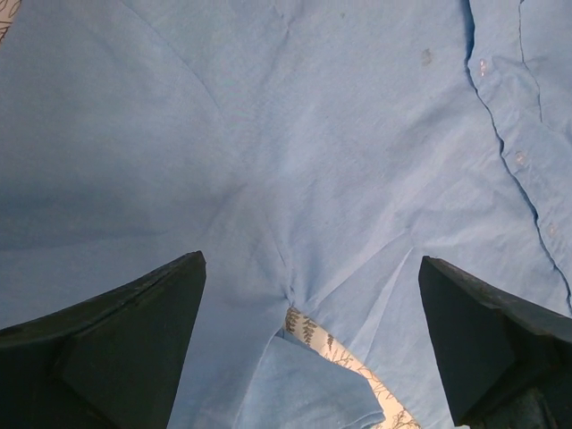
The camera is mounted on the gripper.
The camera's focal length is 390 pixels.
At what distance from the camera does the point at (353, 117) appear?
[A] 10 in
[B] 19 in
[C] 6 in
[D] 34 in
A
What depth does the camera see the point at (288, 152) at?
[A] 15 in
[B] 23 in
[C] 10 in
C
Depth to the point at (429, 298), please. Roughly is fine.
5 in.
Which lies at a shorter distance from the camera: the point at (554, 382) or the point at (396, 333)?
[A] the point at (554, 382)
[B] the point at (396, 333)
A
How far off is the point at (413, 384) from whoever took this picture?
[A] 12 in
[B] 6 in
A
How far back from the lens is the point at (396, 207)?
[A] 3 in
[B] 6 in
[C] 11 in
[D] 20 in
C
